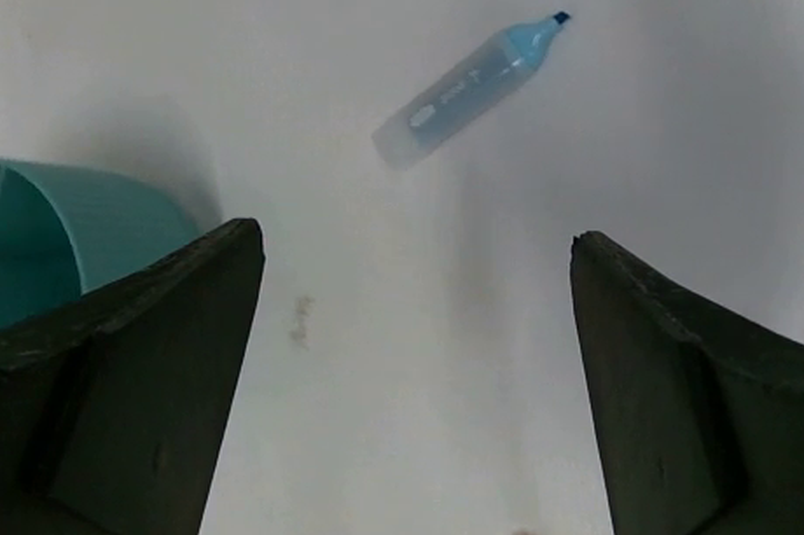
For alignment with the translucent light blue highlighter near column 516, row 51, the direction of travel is right.
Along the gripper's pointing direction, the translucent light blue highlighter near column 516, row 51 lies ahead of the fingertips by 5.9 inches.
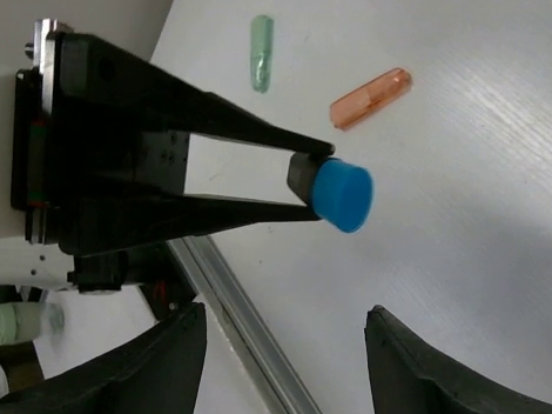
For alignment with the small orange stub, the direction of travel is right.
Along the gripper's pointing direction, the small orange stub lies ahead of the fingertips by 12.0 inches.
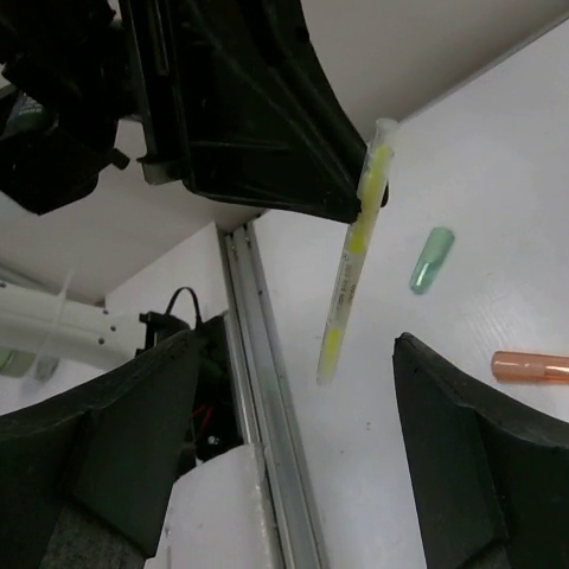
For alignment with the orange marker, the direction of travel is right.
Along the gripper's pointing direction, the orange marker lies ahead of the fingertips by 5.7 inches.
